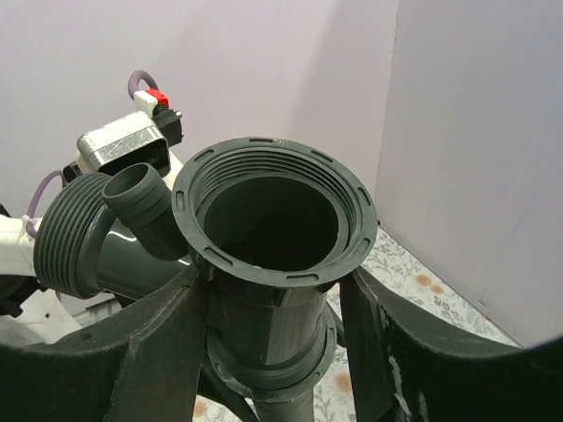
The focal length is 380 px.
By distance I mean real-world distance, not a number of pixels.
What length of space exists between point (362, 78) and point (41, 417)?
0.949 m

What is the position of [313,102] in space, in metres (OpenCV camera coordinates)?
(0.073, -0.252, 0.878)

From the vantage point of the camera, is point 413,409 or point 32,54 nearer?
point 413,409

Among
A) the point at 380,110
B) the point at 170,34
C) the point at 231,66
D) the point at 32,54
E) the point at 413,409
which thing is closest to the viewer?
the point at 413,409

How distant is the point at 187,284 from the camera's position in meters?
0.112

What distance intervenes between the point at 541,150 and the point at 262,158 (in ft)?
2.297

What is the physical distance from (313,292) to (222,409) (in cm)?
68.3

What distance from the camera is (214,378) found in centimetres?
19.4

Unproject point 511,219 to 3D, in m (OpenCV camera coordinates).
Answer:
(0.461, 0.016, 0.746)

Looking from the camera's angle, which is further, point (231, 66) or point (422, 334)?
point (231, 66)

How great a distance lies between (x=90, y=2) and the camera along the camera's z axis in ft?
1.996

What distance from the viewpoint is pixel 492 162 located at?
0.752 m

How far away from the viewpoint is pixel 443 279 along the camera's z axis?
0.948 m

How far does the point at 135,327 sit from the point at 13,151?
74.7 cm

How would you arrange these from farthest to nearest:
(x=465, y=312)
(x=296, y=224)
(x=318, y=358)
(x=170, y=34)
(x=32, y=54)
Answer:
(x=465, y=312) > (x=170, y=34) > (x=32, y=54) > (x=318, y=358) > (x=296, y=224)

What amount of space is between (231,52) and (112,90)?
237 mm

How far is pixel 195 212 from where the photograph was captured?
5.14 inches

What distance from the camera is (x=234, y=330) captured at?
150mm

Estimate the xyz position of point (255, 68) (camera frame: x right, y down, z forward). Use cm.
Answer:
(-5.3, -29.4, 77.8)

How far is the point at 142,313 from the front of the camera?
0.295 ft

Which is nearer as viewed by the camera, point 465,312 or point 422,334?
point 422,334

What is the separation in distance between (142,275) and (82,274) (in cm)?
2.8

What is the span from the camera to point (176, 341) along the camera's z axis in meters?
0.095
